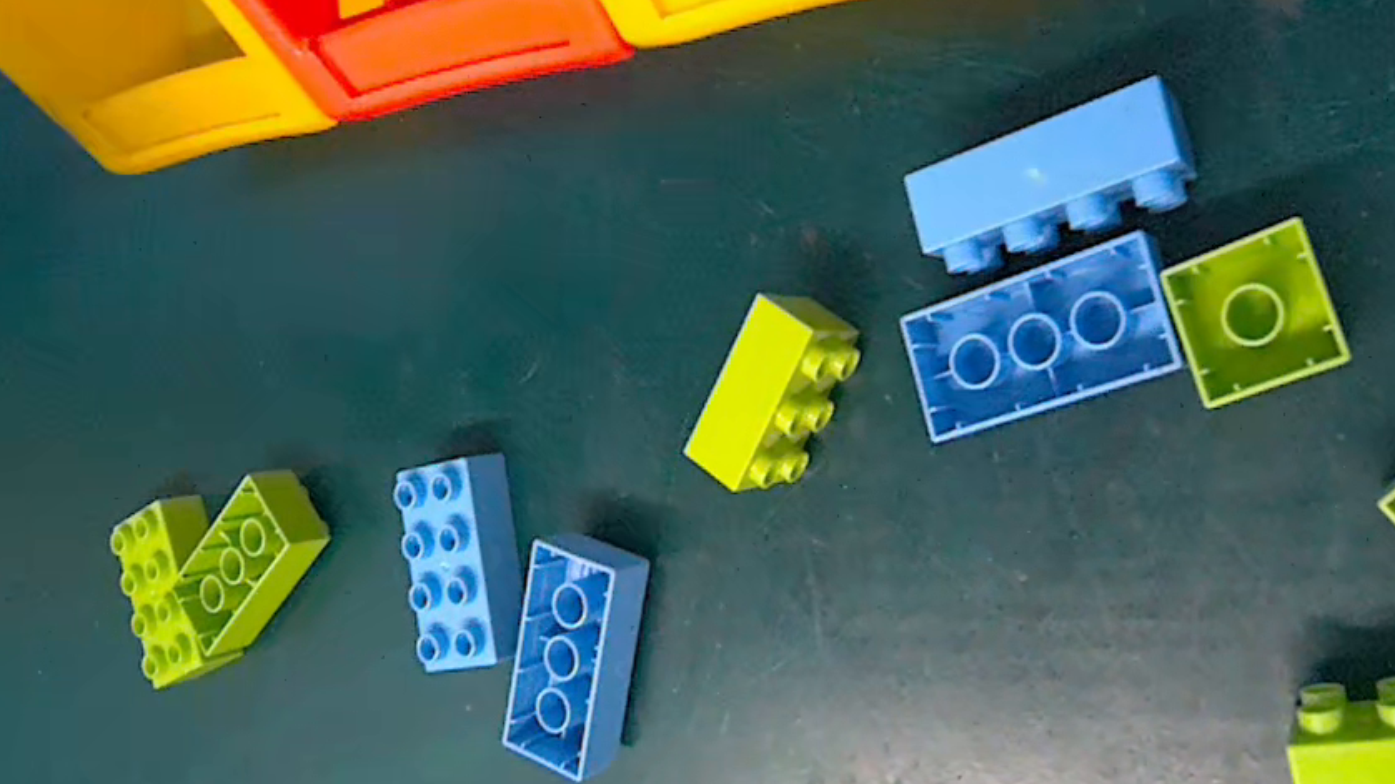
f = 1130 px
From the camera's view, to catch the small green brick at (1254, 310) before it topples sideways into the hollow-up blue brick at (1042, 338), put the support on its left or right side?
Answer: left
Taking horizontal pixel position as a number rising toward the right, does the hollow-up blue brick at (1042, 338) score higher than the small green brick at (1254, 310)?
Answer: no
